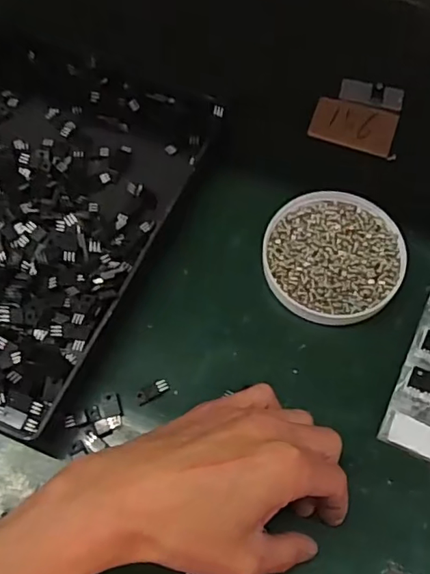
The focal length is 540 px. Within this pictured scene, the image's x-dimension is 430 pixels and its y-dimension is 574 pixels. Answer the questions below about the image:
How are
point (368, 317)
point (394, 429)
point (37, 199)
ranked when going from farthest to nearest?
1. point (37, 199)
2. point (368, 317)
3. point (394, 429)

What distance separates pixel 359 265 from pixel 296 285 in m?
0.05

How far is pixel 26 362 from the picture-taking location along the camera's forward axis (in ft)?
1.14

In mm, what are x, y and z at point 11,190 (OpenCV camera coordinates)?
(-141, -61, 418)

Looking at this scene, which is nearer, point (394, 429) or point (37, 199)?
point (394, 429)

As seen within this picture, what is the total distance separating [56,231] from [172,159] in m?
0.10

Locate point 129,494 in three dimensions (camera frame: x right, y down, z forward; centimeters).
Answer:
(-3.8, 9.5, 23.2)

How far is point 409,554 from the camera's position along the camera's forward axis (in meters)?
0.29

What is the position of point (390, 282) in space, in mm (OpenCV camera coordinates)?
(122, 0, 372)

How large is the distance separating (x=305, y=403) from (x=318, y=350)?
39 mm

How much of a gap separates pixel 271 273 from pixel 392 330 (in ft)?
0.30

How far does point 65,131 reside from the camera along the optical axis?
453 mm

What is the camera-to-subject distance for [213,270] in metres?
0.39

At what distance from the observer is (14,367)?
0.34 meters

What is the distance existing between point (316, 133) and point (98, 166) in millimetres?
168

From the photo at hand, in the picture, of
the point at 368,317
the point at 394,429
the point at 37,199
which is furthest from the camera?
the point at 37,199

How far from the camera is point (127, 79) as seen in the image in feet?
1.56

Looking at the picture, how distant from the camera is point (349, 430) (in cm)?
32.9

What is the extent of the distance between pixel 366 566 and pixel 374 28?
62.0 centimetres

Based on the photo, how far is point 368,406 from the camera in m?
0.34

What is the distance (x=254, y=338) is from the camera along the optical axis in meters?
0.36
